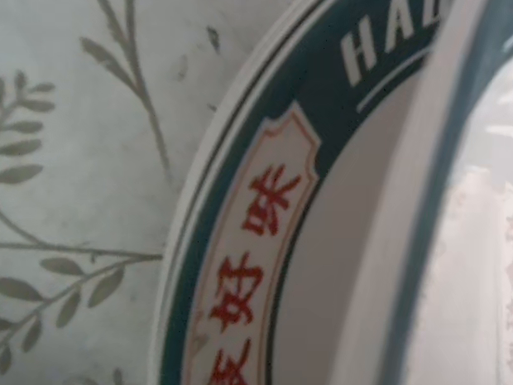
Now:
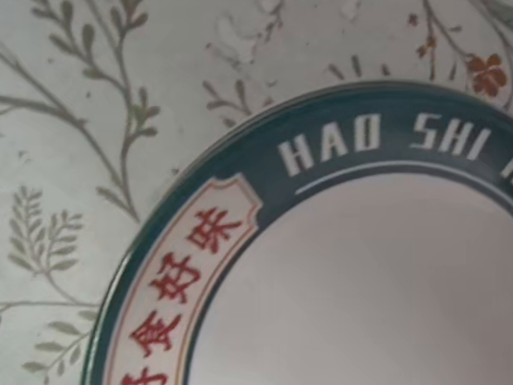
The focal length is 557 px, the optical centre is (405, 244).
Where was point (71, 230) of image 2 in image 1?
[32, 111]
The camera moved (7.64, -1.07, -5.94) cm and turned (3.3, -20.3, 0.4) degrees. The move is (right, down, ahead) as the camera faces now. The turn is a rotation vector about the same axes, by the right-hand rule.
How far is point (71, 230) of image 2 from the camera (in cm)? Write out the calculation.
Same point in image 1: (32, 111)
Lens distortion: small, but non-square pixels can throw off triangulation
Depth ≈ 17.1 cm
